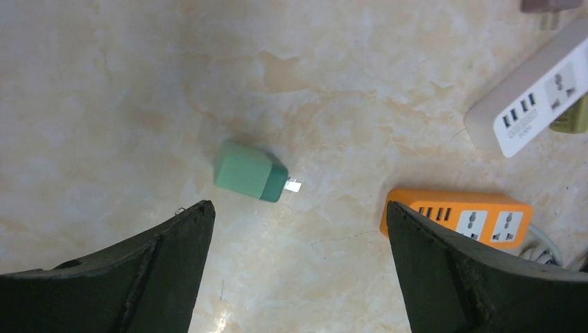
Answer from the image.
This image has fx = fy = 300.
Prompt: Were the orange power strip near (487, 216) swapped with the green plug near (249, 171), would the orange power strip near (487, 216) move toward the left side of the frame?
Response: Yes.

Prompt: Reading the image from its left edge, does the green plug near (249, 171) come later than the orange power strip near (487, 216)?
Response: No.

